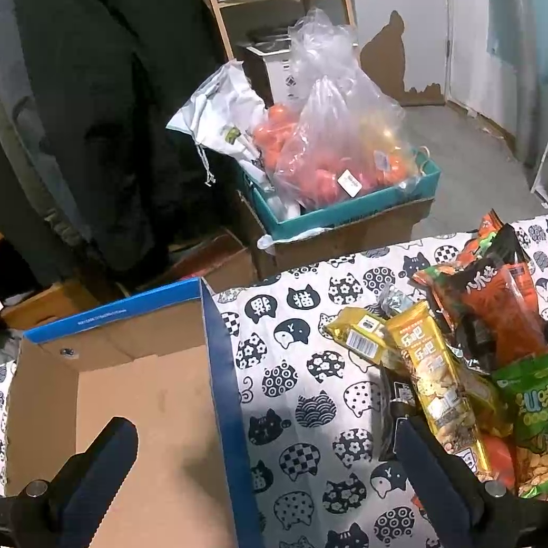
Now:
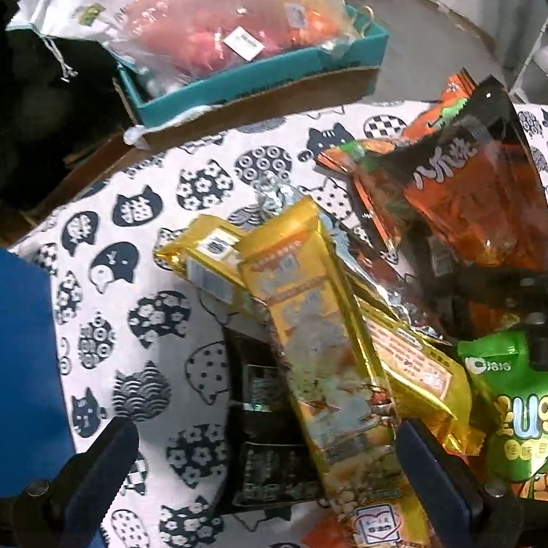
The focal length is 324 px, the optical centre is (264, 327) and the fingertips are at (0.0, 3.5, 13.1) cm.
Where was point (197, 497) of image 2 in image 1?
[350, 474]
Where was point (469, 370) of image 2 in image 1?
[499, 386]
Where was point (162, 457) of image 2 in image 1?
[330, 448]
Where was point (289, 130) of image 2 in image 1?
[392, 256]
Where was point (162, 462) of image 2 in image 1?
[330, 452]
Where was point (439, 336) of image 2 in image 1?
[482, 371]
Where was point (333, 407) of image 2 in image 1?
[439, 396]
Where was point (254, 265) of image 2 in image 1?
[400, 331]
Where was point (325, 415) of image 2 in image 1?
[436, 401]
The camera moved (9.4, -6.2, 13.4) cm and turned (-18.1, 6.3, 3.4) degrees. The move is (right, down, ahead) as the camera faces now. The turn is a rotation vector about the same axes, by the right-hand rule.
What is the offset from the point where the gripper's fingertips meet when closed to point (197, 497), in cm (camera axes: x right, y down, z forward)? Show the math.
In image 1: (350, 474)
Lens distortion: significant, but it mostly cancels in the depth
Without the rotation = (350, 474) rotated by (18.1, -6.3, -3.4) degrees = (312, 357)
Disparity in y = 357 - 497 = -140 px
Pixels from centre = 357 - 327 = 30 px
Depth = (focal length * move down - pixels from centre * move ahead) / disparity = (324 * (-6.2) - 30 * 13.4) / (-140) = (-2008.8 - 402) / (-140) = -2410.8 / (-140) = 17.2 cm
Right of the camera: about -4.0 cm
Down from the camera: about 10.2 cm
From the fingertips = (right, down, depth) - fingertips = (-4.0, 10.2, 17.2) - (0.0, 3.5, 13.1) = (-4.0, 6.7, 4.1) cm
If I closed now, would that point be between the fingertips? no
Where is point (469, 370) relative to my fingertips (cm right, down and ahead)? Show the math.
In image 1: (499, 386)
Lens distortion: too large to triangulate
Estimated depth: about 14.4 cm
Right of the camera: about 10.7 cm
Down from the camera: about 2.3 cm
From the fingertips = (right, down, depth) - fingertips = (10.7, 2.3, 14.4) - (0.0, 3.5, 13.1) = (10.7, -1.2, 1.3) cm
If I closed now, would that point be between the fingertips? no
